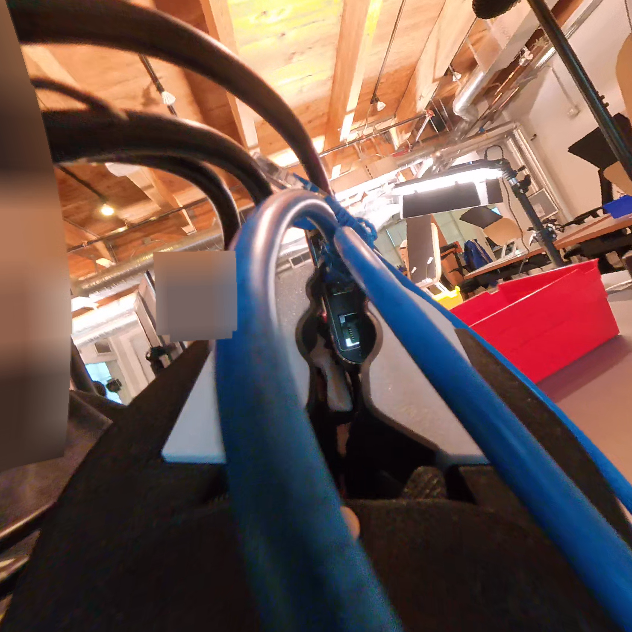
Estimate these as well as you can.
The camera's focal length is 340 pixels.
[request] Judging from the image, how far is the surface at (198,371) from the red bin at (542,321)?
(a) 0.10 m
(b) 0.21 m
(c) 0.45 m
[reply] (c)
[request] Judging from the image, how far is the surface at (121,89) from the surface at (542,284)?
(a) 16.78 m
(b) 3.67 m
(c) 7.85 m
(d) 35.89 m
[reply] (b)
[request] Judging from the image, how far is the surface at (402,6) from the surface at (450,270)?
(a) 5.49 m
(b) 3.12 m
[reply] (b)
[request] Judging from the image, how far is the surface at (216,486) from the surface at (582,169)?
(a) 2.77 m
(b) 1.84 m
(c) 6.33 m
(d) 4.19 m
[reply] (c)
